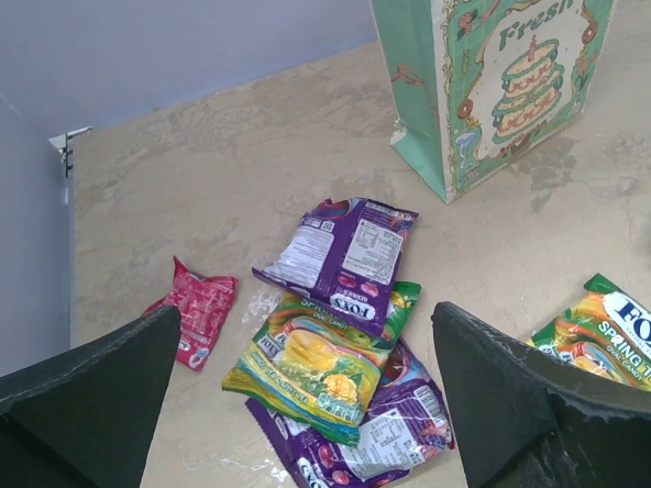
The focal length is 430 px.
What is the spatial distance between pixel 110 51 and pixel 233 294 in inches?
14.37

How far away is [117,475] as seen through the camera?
103 mm

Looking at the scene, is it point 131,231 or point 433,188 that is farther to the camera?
point 131,231

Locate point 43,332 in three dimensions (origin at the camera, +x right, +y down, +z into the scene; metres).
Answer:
(-0.314, 0.099, 0.475)

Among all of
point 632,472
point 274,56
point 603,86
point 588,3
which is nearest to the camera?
point 632,472

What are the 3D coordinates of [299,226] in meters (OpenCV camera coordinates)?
(-0.027, -0.018, 0.443)

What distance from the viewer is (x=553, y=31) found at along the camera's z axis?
15.13 inches

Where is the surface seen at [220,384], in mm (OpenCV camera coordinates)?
(-106, 141, 432)

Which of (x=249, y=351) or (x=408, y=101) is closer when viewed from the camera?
(x=249, y=351)

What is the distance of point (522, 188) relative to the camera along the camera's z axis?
0.486 metres

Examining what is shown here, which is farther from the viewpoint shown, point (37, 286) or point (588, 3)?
point (37, 286)

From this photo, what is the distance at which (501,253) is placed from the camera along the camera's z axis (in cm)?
45.5

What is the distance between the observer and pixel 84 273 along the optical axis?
512 mm

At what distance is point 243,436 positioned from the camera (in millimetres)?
408

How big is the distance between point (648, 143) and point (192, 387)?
580 mm

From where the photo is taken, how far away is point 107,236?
532mm

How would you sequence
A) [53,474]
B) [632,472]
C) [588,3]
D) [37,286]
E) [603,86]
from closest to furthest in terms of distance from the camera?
[632,472], [53,474], [588,3], [37,286], [603,86]

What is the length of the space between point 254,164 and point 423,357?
314 millimetres

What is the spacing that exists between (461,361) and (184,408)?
0.380 meters

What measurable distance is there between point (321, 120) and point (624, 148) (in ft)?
1.207

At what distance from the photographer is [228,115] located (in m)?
0.597

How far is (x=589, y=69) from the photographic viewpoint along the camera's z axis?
0.444 m

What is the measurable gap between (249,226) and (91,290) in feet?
0.651
